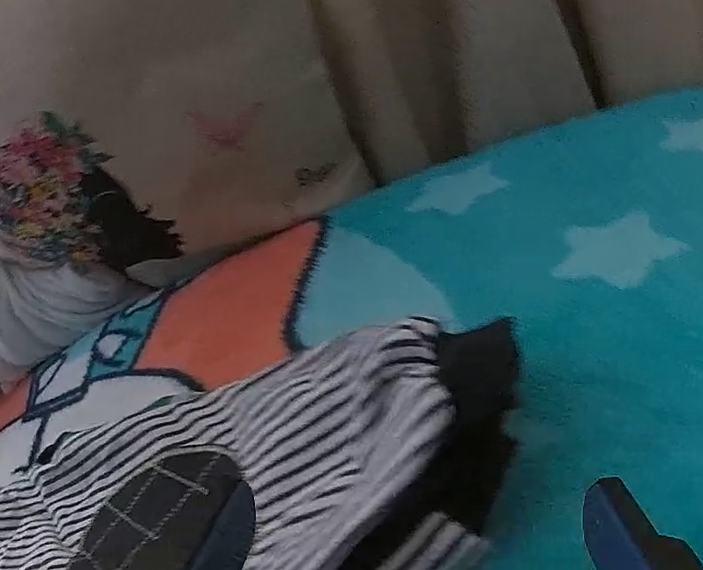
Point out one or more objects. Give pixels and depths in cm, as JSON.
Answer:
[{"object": "pants", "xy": [288, 481], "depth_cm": 18.0}]

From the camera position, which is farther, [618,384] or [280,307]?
[280,307]

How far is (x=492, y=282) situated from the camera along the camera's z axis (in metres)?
0.233

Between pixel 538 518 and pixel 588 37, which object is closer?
pixel 538 518

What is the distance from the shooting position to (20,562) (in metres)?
0.217

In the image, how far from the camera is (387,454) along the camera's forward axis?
13.2 cm

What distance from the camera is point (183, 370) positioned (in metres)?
0.293

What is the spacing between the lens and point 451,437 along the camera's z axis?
13.0cm

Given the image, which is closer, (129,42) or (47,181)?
(129,42)

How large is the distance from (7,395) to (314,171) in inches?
13.68

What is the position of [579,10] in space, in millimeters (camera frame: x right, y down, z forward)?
(140, -183, 297)

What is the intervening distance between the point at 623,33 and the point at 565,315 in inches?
8.96

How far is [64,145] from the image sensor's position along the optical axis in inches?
10.98

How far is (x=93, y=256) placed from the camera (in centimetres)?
35.4

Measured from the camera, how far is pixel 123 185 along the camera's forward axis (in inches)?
12.00

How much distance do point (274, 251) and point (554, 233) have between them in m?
0.179

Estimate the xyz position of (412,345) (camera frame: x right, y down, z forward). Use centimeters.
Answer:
(1.9, 1.9, 17.0)

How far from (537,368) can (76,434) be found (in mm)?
227
